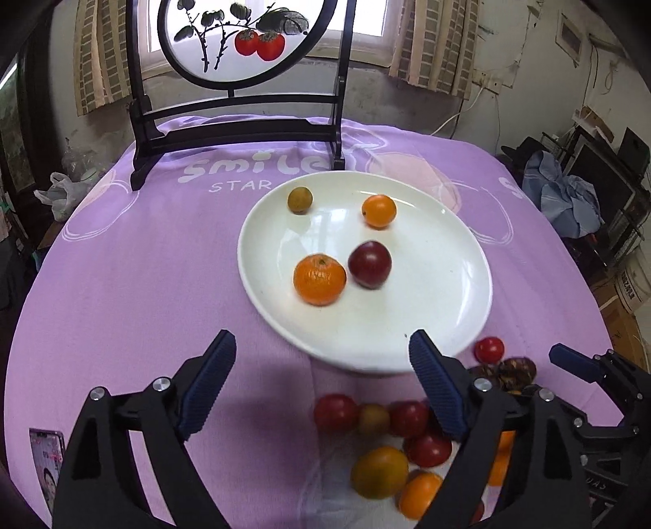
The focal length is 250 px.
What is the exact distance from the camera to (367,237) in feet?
0.899

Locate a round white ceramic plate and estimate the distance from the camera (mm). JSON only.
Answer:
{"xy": [427, 309], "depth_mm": 220}

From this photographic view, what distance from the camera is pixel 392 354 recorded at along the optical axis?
7.30 inches

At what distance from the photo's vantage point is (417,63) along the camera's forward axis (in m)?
0.557

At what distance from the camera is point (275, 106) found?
2.776 ft

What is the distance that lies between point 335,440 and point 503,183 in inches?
21.50

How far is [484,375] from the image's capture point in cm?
16.8

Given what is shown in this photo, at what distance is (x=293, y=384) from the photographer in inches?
6.92

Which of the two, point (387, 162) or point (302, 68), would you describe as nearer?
point (387, 162)

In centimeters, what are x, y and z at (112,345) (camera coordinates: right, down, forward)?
(-19.8, 7.3, 16.6)

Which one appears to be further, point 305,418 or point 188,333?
point 188,333

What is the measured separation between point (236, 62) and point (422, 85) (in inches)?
25.72

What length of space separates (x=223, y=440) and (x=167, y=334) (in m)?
0.104

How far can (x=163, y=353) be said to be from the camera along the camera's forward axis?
17.5cm

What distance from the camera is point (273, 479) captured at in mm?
128

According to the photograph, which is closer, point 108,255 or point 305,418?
point 305,418

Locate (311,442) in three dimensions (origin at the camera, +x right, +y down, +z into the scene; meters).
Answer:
(-0.007, 0.126, 0.149)

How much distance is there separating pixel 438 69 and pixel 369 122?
405mm
